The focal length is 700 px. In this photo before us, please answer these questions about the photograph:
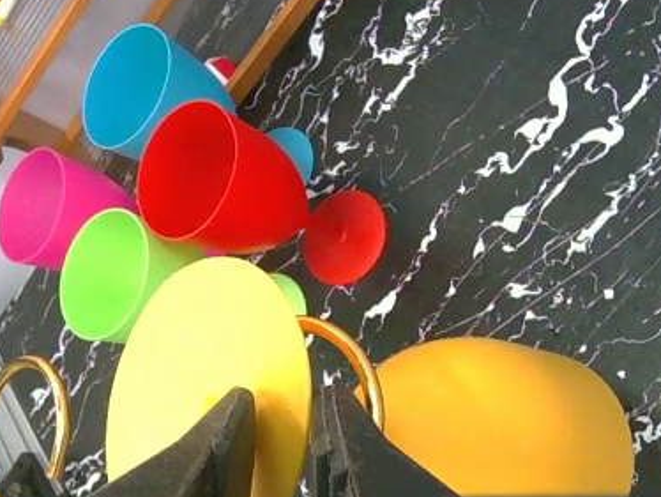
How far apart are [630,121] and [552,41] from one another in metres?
0.082

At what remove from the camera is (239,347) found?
0.499 ft

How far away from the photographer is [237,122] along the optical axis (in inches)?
15.63

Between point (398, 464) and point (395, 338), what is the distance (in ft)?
1.309

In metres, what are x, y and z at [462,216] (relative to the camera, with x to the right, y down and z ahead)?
(0.091, -0.021, 0.485)

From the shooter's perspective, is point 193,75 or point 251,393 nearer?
point 251,393

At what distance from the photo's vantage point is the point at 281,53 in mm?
623

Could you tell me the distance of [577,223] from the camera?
439 millimetres

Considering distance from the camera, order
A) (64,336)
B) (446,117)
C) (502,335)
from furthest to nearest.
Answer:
(64,336)
(446,117)
(502,335)

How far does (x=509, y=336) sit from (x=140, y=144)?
26.6 centimetres

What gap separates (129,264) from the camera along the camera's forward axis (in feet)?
1.556

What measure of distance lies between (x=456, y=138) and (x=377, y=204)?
0.074 m

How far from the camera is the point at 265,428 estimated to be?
0.461 ft

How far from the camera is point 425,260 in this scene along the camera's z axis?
492 mm

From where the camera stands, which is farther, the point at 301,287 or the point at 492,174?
the point at 301,287

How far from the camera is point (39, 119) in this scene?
2.340 ft

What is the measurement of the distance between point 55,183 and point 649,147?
1.350 ft

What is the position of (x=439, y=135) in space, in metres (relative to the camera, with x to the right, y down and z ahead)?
(0.078, -0.080, 0.513)

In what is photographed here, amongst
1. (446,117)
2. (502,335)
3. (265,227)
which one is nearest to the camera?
(265,227)

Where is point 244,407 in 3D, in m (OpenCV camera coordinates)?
(-0.016, 0.030, 0.130)

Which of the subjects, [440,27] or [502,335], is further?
[440,27]

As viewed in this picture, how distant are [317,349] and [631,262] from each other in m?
0.228

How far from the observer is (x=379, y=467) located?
9.2 cm
